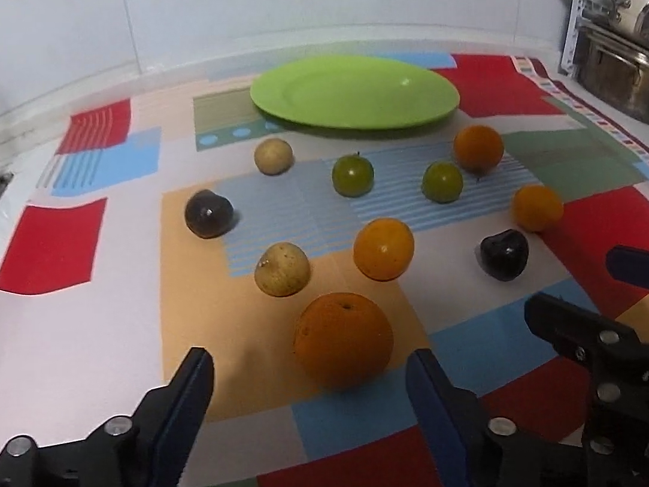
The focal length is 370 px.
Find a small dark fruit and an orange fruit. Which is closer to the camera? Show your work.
Small dark fruit: at (505, 251), depth ~ 17.9 cm
Orange fruit: at (342, 335), depth ~ 13.7 cm
Comparison: 13.7 < 17.9
Closer to the camera: orange fruit
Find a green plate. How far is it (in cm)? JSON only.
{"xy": [338, 92], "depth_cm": 37.5}
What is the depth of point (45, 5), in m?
0.28
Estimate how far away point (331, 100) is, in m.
0.36
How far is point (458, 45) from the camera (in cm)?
45.5
